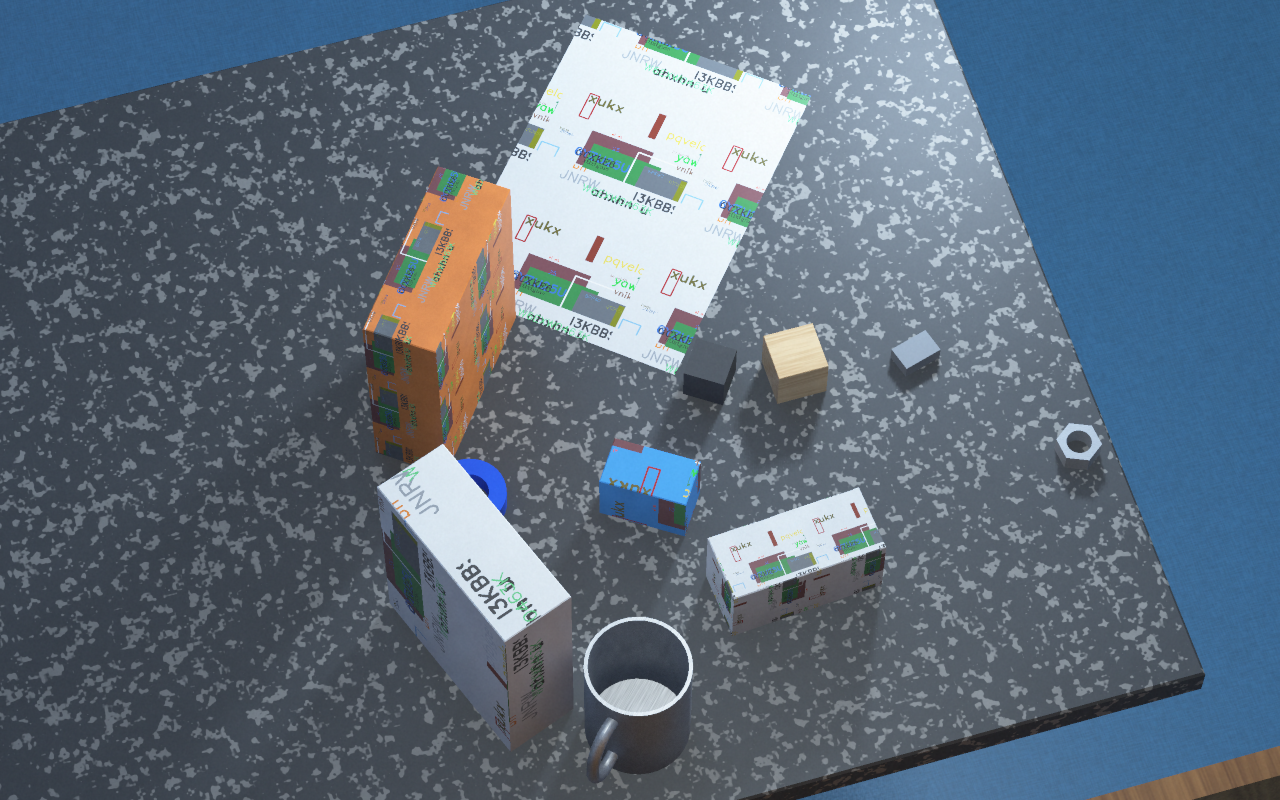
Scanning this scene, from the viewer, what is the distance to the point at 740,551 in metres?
3.19

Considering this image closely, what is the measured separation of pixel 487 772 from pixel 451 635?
0.12 meters

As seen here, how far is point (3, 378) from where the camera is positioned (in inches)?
131.35

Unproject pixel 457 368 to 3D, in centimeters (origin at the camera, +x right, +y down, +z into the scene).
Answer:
(-14.4, -2.5, 320.9)

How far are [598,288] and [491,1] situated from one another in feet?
4.24

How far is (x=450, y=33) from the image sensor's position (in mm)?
3502

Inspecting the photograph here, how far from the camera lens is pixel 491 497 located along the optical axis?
3264mm

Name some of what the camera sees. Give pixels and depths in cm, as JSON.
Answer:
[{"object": "block", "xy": [915, 353], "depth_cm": 333.7}]

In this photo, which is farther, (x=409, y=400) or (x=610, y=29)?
(x=610, y=29)

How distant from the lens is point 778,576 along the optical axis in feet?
10.42

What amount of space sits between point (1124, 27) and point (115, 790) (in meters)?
1.88

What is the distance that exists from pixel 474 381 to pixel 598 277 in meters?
0.17

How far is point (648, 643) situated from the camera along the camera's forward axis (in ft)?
10.32

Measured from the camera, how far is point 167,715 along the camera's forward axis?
3191 mm

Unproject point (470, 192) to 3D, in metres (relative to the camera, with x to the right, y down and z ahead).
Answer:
(-0.133, -0.162, 3.187)

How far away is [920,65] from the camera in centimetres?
348.9

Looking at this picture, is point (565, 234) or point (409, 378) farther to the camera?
point (565, 234)
